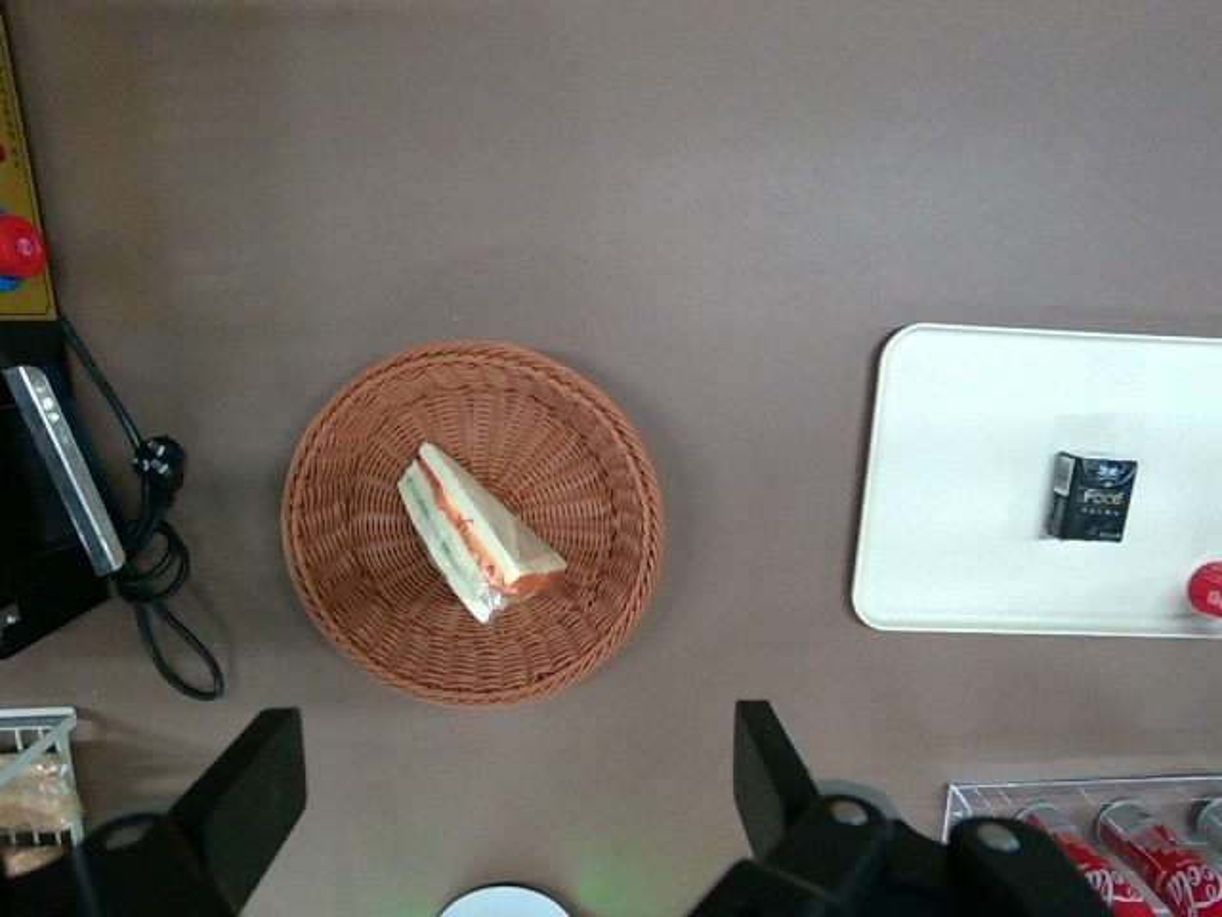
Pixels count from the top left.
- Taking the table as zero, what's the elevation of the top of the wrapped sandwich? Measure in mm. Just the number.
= 122
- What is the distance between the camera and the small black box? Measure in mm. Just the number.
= 619
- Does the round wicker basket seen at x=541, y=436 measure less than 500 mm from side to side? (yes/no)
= yes
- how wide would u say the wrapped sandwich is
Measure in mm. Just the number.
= 71
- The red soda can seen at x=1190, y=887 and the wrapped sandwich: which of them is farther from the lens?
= red soda can
